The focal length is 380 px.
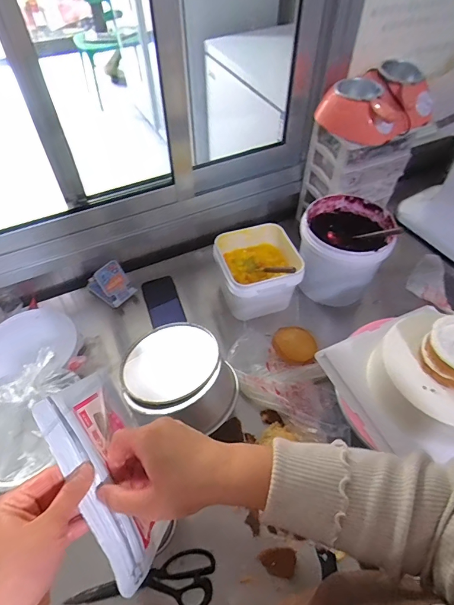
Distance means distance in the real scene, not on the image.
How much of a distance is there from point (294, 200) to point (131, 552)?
90.5 centimetres

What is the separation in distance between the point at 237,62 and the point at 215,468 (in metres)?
1.74

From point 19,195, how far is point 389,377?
2.29 meters

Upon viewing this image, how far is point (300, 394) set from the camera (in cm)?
74.1

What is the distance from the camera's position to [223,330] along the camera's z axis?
3.161 ft

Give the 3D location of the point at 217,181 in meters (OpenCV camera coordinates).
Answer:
(-0.031, -0.414, 1.311)

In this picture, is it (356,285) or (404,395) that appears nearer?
(404,395)

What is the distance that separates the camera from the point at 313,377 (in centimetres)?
78.6

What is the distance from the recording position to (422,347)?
0.58 m

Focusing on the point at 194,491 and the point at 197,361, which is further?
the point at 197,361

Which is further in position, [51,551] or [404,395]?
[404,395]

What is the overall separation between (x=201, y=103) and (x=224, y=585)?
80.68 inches

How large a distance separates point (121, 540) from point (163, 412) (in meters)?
0.27

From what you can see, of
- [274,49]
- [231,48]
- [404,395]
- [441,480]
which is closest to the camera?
[441,480]

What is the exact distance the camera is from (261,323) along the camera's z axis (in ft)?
3.55

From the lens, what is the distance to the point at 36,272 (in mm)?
900

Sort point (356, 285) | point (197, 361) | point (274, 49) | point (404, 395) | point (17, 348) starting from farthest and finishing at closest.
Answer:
point (274, 49), point (356, 285), point (17, 348), point (197, 361), point (404, 395)

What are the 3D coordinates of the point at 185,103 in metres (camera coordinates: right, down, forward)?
(-0.217, -1.051, 2.022)

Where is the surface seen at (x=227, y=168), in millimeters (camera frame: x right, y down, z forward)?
(3, -436, 1247)

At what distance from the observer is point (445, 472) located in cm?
33.9

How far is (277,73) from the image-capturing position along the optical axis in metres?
1.42

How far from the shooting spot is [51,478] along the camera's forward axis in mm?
340

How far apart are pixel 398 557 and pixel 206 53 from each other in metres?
2.06
